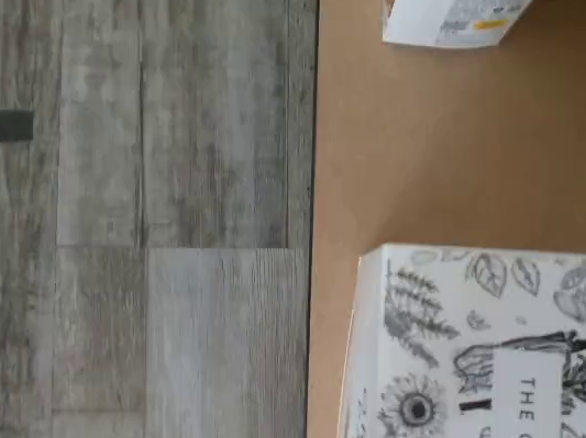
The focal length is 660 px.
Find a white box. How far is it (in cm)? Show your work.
Position in the image: (437, 6)
Endpoints: (385, 7), (526, 7)
Apparent size = 526 - 385 = 141 px
Real size ≈ 6.0 cm
Distance from the camera = focal length * real size / apparent size = 660 * 6.0 / 141 = 28.1 cm
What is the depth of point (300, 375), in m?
0.397
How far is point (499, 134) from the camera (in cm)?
33.1
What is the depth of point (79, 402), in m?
0.390
